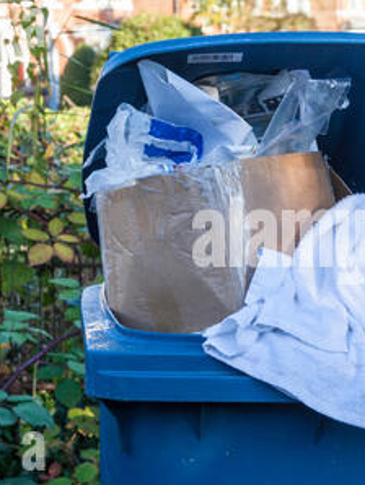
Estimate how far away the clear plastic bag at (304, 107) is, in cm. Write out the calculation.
Edges: (263, 92), (349, 92)
Physical size ≈ 22.3 cm
Size in pixels = 349 − 263 = 86 px
Focal length ≈ 820 px
Depth = focal length × physical size / size in pixels = 820 × 22.3 / 86 = 212.6 cm
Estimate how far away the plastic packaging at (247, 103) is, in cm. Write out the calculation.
Edges: (195, 84), (288, 84)
Physical size ≈ 25.6 cm
Size in pixels = 288 − 195 = 93 px
Depth = focal length × physical size / size in pixels = 820 × 25.6 / 93 = 225.7 cm
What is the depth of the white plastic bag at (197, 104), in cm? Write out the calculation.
Edges: (142, 60), (251, 154)
Physical size ≈ 36.3 cm
Size in pixels = √((251 − 142)² + (154 − 60)²) = 144 px
Depth = focal length × physical size / size in pixels = 820 × 36.3 / 144 = 206.7 cm
